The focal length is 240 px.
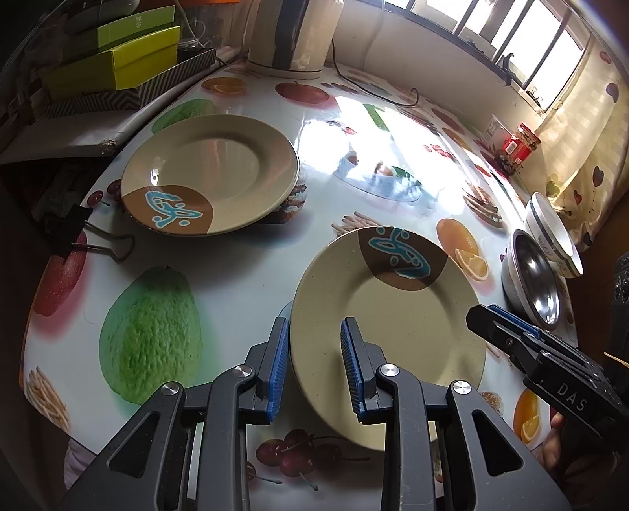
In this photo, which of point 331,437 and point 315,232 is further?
point 315,232

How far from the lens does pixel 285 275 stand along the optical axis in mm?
159

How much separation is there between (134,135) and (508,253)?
18.54 inches

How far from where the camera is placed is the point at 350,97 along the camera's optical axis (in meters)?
0.329

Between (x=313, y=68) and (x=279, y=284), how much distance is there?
0.396 metres

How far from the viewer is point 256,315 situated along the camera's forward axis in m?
0.142

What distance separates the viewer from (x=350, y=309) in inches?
5.63

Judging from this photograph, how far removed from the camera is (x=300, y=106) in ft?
0.889

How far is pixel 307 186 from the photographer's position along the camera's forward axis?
20.1 cm

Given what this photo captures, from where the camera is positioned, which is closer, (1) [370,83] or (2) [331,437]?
(2) [331,437]

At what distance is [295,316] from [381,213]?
5.31 inches

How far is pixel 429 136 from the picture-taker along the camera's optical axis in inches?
13.22

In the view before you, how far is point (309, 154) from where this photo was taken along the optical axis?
22.4cm

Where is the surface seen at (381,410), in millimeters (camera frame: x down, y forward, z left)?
(48, 66, -23)

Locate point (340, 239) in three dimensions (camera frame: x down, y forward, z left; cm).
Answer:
(-1.5, 14.9, -1.7)

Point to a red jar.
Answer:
(519, 146)

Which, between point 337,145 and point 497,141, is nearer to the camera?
point 337,145

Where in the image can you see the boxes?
(130, 59)

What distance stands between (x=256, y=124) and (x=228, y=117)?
31mm
